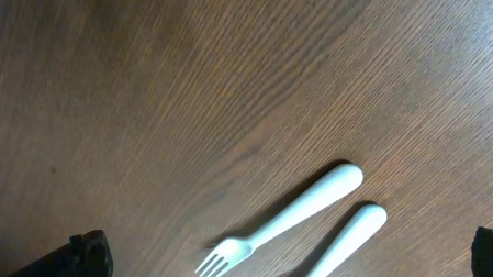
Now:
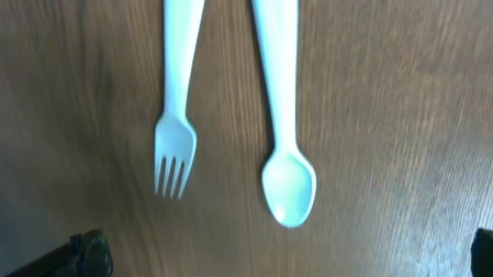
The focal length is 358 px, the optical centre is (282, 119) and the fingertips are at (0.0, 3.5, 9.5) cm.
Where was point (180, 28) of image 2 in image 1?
[303, 208]
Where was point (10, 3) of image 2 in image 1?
[196, 124]
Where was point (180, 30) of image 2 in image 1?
[301, 209]
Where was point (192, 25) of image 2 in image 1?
[308, 212]
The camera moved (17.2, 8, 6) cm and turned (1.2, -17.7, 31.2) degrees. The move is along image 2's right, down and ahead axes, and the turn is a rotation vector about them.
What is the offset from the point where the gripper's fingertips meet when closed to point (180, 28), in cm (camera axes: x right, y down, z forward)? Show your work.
Match in image 1: (303, 208)
Lens distortion: small
Corrected for the turn = (303, 208) rotated by (-1.2, 17.7, -31.2) degrees = (466, 167)
Shift in x = 466 − 180 = 286 px
Pixels from centre = 466 − 282 = 184 px
Depth = (focal length × move right − pixels from centre × move ahead) ÷ shift = (358 × 17.2 − 184 × 6) ÷ 286 = (6157.6 − 1104) ÷ 286 = 5053.6 ÷ 286 = 17.7 cm
Right of the camera = (x − centre x) × depth ÷ focal length = (180 − 282) × 17.7 ÷ 358 = -5.0 cm
Down from the camera = (y − centre y) × depth ÷ focal length = (28 − 119) × 17.7 ÷ 358 = -4.5 cm
From the fingertips = (right, down, depth) − fingertips = (-5.0, -4.5, 17.7) − (0.0, 3.5, 9.5) = (-5.0, -8.0, 8.2) cm
Would the fingertips close on that exact spot? no
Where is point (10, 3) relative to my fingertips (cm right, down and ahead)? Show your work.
Match in image 1: (196, 124)
Lens distortion: small
Corrected for the turn = (196, 124) rotated by (-1.2, 17.7, -31.2) degrees = (320, 145)
Shift in x = 320 − 10 = 310 px
Pixels from centre = 320 − 282 = 38 px
Depth = (focal length × move right − pixels from centre × move ahead) ÷ shift = (358 × 17.2 − 38 × 6) ÷ 310 = (6157.6 − 228) ÷ 310 = 5929.6 ÷ 310 = 19.1 cm
Right of the camera ≈ -14.7 cm
Down from the camera ≈ -6.3 cm
From the fingertips = (right, down, depth) − fingertips = (-14.7, -6.3, 19.1) − (0.0, 3.5, 9.5) = (-14.7, -9.8, 9.6) cm
Would the fingertips close on that exact spot? no
